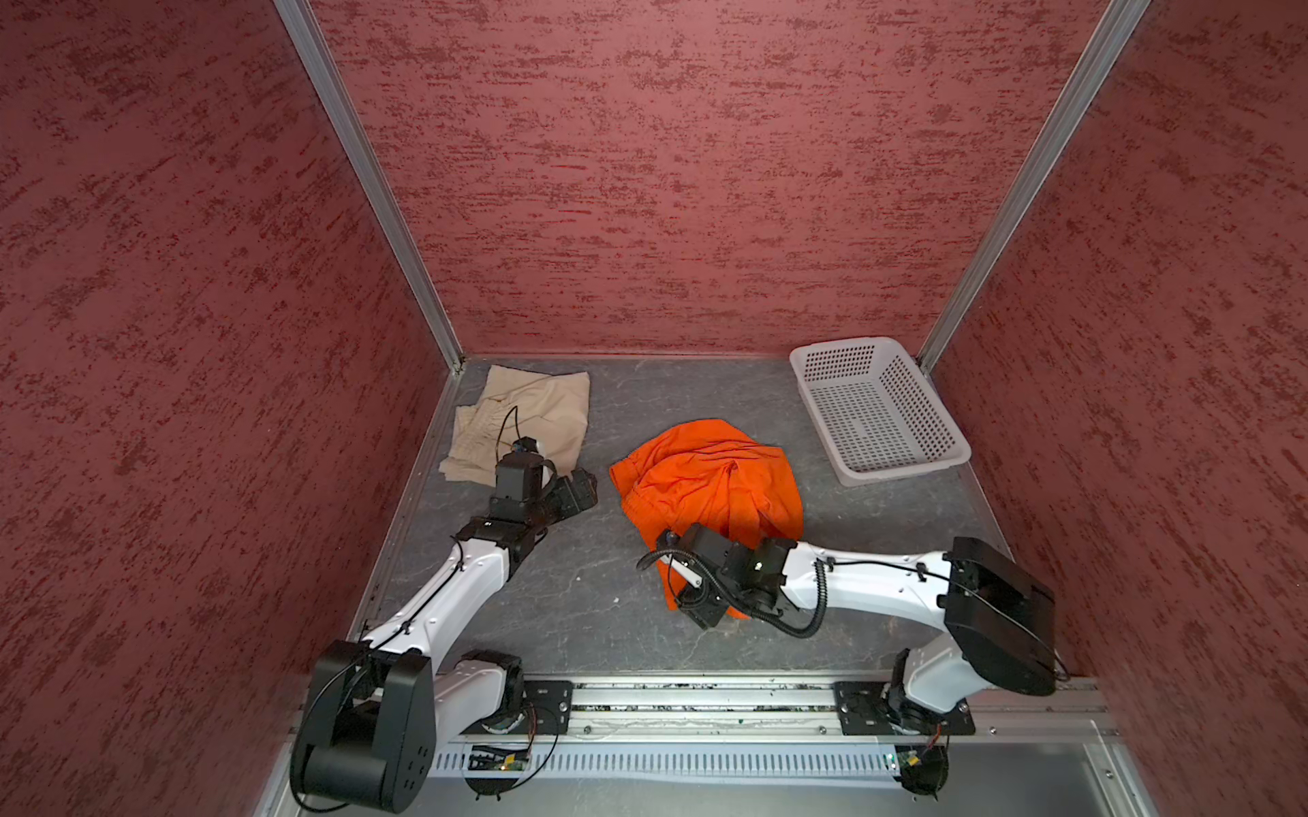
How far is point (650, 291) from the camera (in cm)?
111.4
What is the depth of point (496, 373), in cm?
118.8
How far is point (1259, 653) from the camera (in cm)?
56.3
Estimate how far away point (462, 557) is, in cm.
56.7
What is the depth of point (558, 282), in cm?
110.4
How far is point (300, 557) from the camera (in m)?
0.748
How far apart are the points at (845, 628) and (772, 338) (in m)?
0.674
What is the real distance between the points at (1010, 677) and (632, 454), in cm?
70.4
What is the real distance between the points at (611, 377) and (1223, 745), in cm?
112.4
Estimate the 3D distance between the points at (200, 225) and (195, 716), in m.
0.584
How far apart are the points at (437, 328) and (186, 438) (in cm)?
65.3
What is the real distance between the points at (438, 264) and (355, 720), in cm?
89.3
